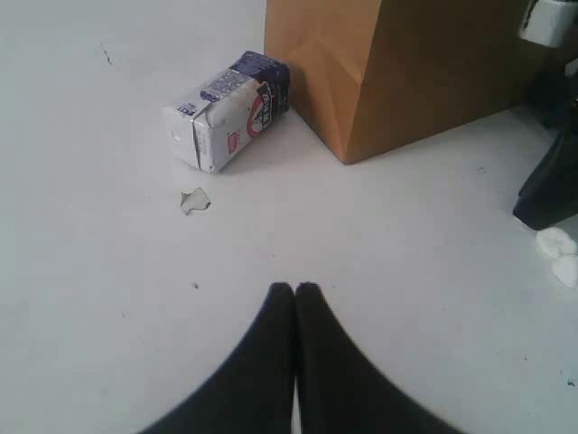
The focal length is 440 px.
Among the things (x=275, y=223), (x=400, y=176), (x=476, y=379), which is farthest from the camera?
(x=400, y=176)

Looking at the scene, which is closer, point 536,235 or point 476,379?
point 476,379

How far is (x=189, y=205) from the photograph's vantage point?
306 millimetres

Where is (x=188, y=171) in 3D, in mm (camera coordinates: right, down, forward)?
(-74, -19, 330)

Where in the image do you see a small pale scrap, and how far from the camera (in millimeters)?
(194, 202), 309 millimeters

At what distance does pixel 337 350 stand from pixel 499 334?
0.686 ft

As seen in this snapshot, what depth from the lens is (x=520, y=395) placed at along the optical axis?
23.0 cm

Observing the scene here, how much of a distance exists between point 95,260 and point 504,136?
34.2 centimetres

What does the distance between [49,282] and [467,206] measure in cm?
27.9

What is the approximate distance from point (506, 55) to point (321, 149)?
15.8 cm

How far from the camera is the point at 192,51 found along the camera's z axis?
459 millimetres

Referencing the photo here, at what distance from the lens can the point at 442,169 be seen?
354mm

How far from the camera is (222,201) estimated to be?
1.021 ft

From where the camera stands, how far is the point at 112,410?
210mm

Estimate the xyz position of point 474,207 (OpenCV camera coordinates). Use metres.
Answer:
(0.136, 0.008, 0.326)

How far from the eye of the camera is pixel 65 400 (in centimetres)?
21.1

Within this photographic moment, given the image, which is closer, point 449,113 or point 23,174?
point 23,174

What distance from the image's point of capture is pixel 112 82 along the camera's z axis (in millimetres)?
407
